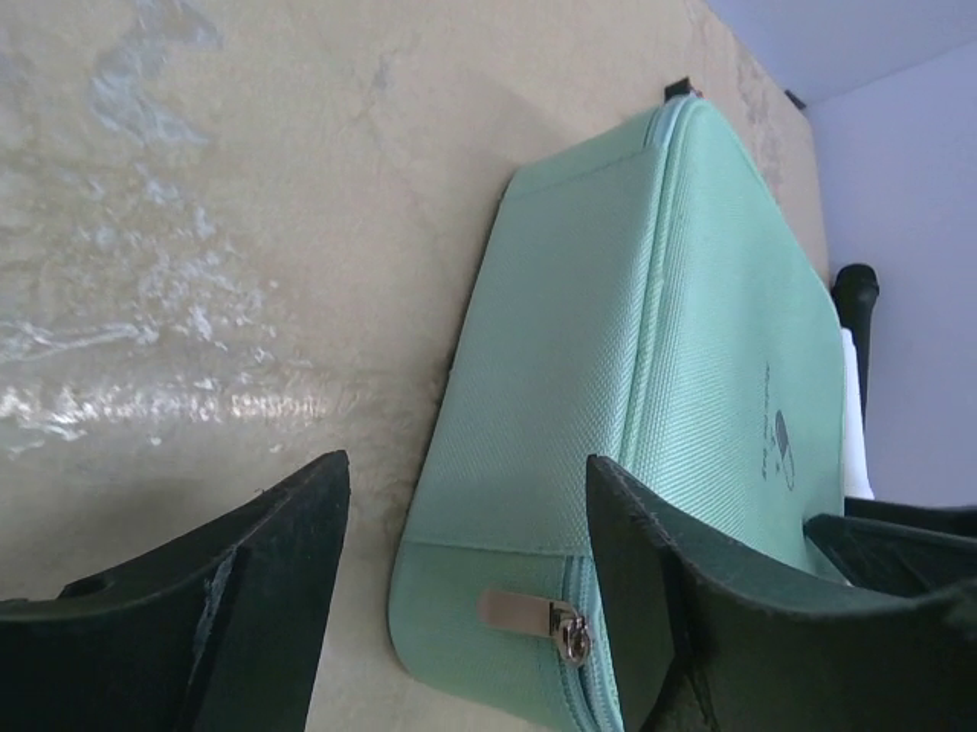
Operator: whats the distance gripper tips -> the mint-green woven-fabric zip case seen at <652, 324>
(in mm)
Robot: Around 82 mm.
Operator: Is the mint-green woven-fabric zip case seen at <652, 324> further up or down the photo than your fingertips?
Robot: Up.
